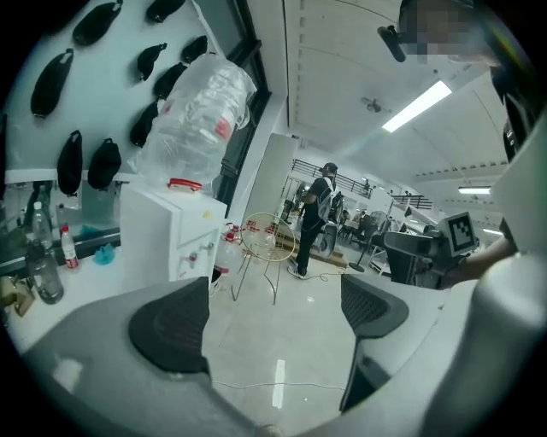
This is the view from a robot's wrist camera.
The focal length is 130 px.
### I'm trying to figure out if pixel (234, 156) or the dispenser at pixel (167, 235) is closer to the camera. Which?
The dispenser at pixel (167, 235).

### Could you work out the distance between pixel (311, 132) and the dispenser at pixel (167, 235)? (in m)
Roughly 3.492 metres.

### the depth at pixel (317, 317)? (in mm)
Roughly 1033 millimetres.

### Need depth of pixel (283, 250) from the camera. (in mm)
Roughly 2446 millimetres.

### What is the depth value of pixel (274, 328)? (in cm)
Roughly 82.4 centimetres.

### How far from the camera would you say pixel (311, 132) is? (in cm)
Roughly 278.1 centimetres.

